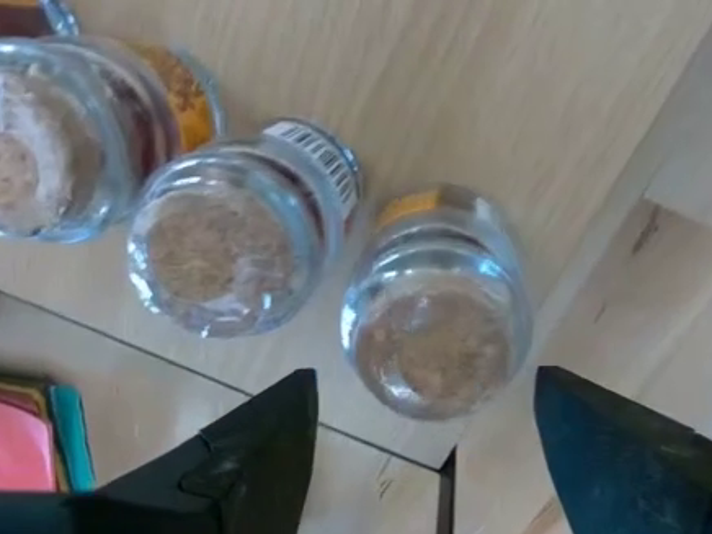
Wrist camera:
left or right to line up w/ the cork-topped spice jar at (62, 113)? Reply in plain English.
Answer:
Left!
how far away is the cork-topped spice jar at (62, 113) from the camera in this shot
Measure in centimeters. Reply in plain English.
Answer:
The cork-topped spice jar at (62, 113) sits about 9.3 centimetres away.
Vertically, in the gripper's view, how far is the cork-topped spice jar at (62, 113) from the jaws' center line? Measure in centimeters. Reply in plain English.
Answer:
Around 5.4 centimetres up, I think.
